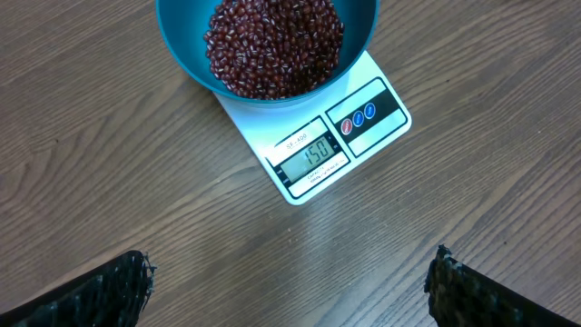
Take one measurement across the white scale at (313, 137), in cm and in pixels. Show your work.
True span ≈ 15.2 cm
Edges: (255, 152), (380, 68)
Span in the image = √((380 − 255)² + (152 − 68)²) = 151 px
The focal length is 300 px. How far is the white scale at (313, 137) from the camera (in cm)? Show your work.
Distance from the camera = focal length × true span / span in the image = 300 × 15.2 / 151 = 30.2 cm
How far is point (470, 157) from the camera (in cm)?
30.9
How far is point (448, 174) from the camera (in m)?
0.307
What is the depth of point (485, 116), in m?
0.315
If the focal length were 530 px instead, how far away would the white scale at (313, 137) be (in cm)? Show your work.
Distance from the camera = focal length × true span / span in the image = 530 × 15.2 / 151 = 53.4 cm
